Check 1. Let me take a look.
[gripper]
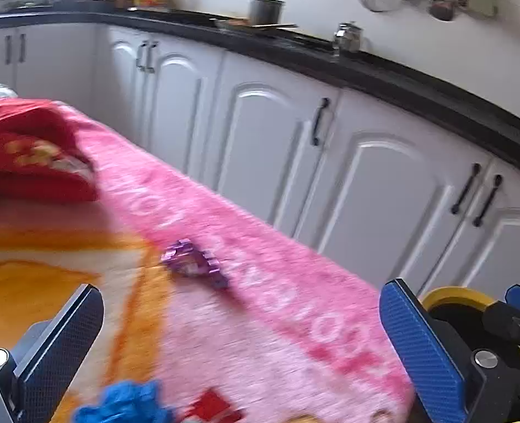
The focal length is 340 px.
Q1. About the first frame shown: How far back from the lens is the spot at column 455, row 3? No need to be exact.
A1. Around 0.92 m.

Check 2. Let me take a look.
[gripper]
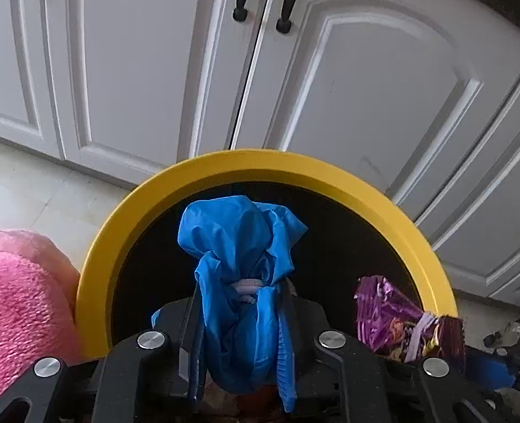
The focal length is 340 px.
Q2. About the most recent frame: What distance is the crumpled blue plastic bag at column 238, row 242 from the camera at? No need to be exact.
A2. Depth: 0.10 m.

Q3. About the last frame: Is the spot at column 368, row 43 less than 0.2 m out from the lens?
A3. No

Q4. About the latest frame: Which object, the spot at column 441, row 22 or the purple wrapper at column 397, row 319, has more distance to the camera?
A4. That would be the spot at column 441, row 22.

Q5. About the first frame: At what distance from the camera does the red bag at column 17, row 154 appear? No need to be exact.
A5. Around 0.30 m.

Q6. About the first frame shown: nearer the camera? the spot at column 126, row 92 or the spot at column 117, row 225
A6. The closer one is the spot at column 117, row 225.

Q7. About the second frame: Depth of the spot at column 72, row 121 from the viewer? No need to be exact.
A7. The depth is 0.64 m.

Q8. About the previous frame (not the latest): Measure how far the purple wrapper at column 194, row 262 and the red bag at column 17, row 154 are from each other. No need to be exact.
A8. Looks like 0.23 m.

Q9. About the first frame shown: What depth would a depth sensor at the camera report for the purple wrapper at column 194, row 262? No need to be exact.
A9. The depth is 0.32 m.

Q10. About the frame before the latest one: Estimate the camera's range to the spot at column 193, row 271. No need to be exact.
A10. Close to 0.33 m.

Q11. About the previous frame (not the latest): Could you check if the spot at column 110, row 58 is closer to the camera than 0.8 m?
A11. No

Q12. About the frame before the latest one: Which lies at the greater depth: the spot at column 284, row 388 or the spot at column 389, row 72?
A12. The farther one is the spot at column 389, row 72.

